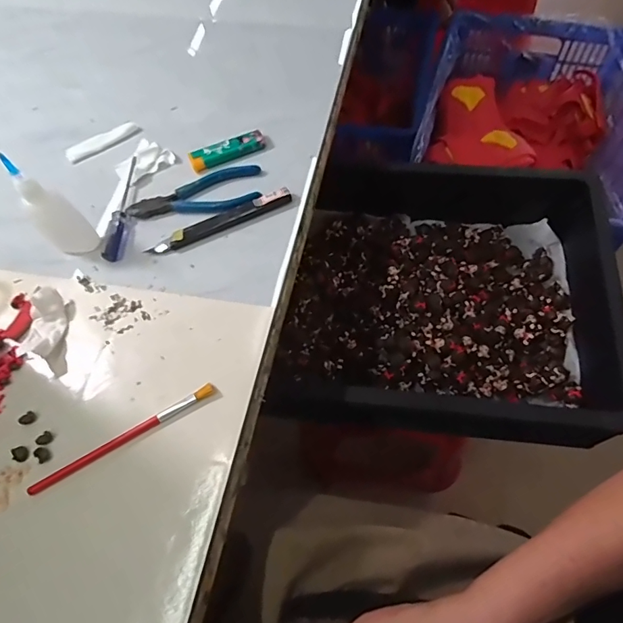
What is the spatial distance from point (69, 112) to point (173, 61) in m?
0.132

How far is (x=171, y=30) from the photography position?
57.5 centimetres

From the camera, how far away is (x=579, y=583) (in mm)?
274

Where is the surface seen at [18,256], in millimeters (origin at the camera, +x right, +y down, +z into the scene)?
(-277, -50, 444)

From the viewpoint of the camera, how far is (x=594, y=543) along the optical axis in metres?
0.281

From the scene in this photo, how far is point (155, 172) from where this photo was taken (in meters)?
0.471

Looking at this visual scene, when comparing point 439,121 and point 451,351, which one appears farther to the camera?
point 439,121

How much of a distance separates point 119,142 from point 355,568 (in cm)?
48.3

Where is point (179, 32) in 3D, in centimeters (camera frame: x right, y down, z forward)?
(-15.7, -33.5, 56.9)

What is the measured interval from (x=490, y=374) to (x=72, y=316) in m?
0.519

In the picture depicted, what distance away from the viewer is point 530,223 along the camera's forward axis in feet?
2.412

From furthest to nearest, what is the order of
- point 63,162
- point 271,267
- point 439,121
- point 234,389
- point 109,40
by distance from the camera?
point 439,121 > point 109,40 > point 63,162 > point 271,267 > point 234,389

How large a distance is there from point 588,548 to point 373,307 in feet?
1.435

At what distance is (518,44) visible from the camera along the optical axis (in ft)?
3.985

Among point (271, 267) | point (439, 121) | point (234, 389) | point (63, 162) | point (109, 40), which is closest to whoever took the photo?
point (234, 389)

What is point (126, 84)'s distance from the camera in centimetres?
54.3

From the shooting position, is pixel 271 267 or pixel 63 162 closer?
pixel 271 267

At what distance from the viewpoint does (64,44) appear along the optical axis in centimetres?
56.7

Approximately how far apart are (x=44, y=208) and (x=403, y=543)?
416mm

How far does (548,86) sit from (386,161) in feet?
1.782

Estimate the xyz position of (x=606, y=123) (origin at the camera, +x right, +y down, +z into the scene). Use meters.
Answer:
(0.760, -0.478, 1.103)

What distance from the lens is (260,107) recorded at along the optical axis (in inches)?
20.64

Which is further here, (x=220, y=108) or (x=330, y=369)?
(x=330, y=369)
